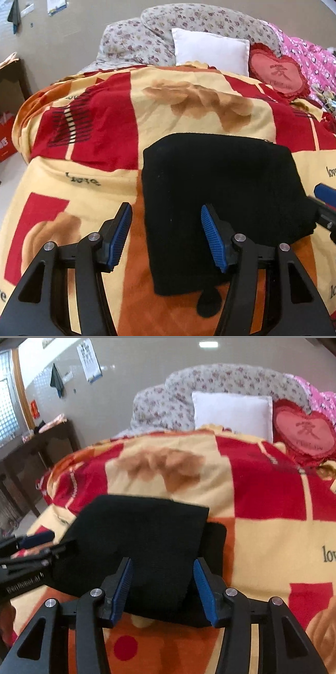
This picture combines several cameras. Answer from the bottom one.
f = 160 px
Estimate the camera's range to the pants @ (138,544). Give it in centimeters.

16.4 cm.

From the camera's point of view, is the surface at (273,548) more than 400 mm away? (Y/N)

N.

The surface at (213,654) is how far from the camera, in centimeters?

10.0 cm.

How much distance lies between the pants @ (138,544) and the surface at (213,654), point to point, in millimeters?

144 mm.

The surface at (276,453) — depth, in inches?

12.7 in.

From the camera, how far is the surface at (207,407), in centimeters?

63.5 cm.

